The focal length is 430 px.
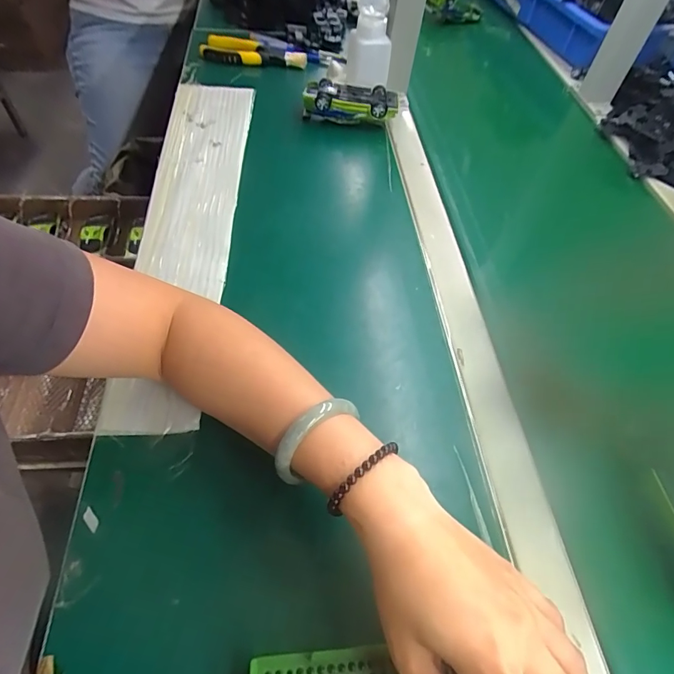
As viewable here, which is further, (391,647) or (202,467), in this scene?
(202,467)

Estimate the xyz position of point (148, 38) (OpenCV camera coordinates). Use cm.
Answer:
(-47.5, -75.2, 109.1)

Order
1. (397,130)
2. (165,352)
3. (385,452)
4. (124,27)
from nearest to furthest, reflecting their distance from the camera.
(385,452) < (165,352) < (397,130) < (124,27)

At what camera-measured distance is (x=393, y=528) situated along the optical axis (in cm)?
22.8

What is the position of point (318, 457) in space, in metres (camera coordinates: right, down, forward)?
(-0.011, 0.071, 0.253)

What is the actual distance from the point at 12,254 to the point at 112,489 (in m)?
0.177

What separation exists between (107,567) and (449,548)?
0.221m

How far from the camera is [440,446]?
1.150 ft

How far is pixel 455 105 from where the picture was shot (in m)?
1.089

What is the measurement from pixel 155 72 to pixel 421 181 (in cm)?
91.0

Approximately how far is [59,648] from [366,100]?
25.44 inches

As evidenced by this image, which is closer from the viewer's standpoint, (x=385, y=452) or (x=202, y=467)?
(x=385, y=452)

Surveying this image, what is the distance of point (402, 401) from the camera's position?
370mm

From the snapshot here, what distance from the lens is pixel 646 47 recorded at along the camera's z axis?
0.732 meters

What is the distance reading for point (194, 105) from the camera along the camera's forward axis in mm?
612

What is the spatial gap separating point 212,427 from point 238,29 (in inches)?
29.01

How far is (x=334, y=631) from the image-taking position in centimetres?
26.6

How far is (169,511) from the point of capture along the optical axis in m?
0.310

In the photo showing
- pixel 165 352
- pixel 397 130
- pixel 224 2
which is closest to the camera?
pixel 165 352

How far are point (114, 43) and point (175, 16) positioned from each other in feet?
0.561

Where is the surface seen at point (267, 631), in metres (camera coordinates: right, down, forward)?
(-0.043, 0.183, 0.268)

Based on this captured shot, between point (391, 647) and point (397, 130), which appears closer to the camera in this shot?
point (391, 647)

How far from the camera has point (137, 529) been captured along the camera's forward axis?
0.301m
